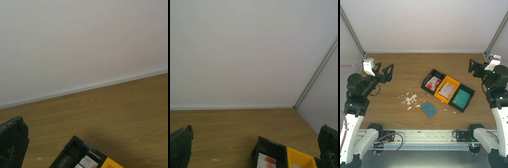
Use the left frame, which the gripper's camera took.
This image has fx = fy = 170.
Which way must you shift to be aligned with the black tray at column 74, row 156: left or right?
Left.
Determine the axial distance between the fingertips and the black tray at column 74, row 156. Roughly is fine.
24cm.
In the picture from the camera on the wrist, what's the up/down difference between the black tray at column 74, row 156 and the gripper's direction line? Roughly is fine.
Down by 36cm.
